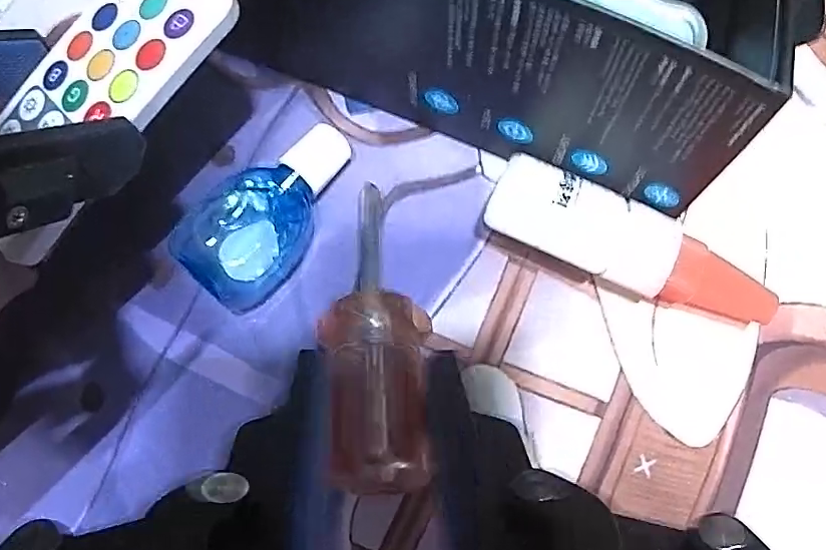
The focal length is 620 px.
would the glossy blue bottle be more than 1.1 cm across
(Y/N)
=> Y
how far away is the glossy blue bottle at pixel (248, 231) from the black box at pixel (421, 32)
Answer in centimeters. Just the number.
=> 6.6
What would a ruler say the glossy blue bottle is, lengthwise (centimeters)? Just the number.
=> 5.6
Estimate depth: the glossy blue bottle. Answer in centimeters. Just the number.
=> 15.5
the depth at the black box (centimeters)? Just the number.
=> 13.9
